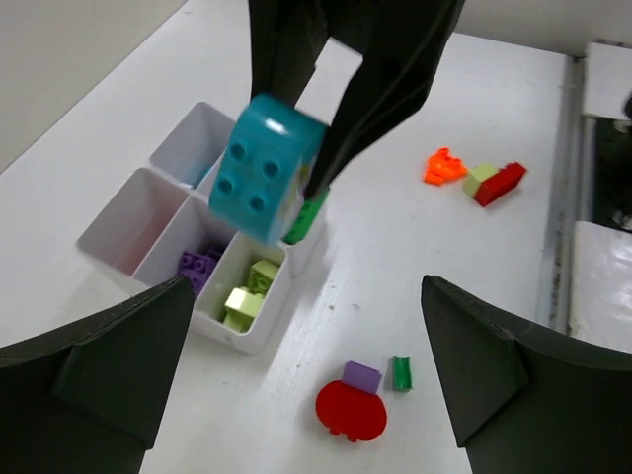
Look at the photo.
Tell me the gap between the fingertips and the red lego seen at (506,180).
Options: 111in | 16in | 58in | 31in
16in

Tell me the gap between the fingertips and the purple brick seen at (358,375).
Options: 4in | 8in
8in

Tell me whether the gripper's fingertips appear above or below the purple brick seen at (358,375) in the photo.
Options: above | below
above

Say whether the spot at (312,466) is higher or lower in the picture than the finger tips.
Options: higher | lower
lower

